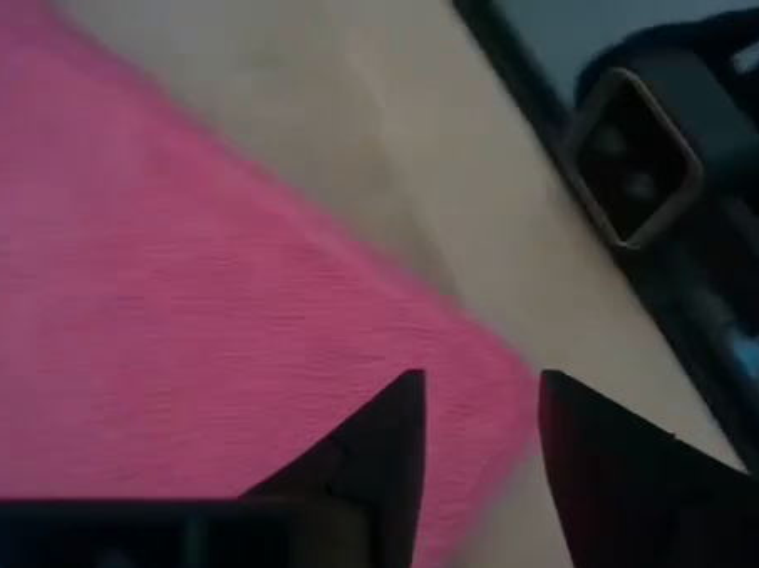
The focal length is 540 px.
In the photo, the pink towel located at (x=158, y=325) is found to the left of the gripper.
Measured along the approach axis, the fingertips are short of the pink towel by 5.5 cm.
